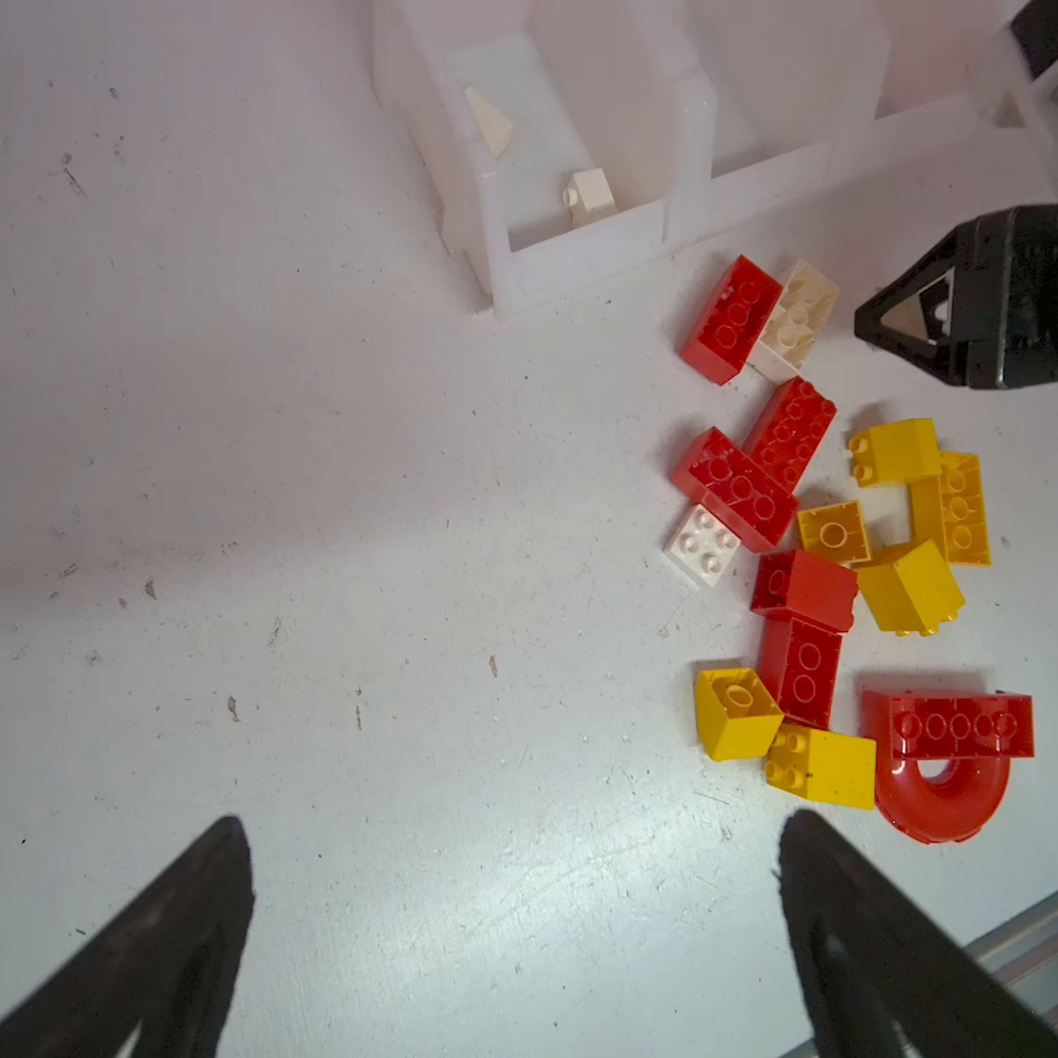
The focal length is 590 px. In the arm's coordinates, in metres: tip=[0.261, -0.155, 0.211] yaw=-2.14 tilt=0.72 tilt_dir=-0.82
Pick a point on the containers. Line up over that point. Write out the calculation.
Containers: at (571, 248)
Spot straight below the gripper: (413, 731)
Offset right in the image ≈ 0.070 m
Offset up in the image ≈ 0.222 m
Image right, in the arm's axes = (cos(yaw), sin(yaw)) = (cos(-2.14), sin(-2.14)) = (-0.539, -0.842)
Image up, in the arm's axes = (-sin(yaw), cos(yaw)) = (0.842, -0.539)
Move = offset right × image right + offset up × image up = 0.070 × (-0.539, -0.842) + 0.222 × (0.842, -0.539) = (0.149, -0.179) m
New position = tip + move = (0.261, -0.155) + (0.149, -0.179) = (0.410, -0.334) m
Distance to move = √(0.149² + (-0.179)²) = 0.233 m
Lined up to begin with (within 0.02 m)? 0.233 ≥ 0.02, so no
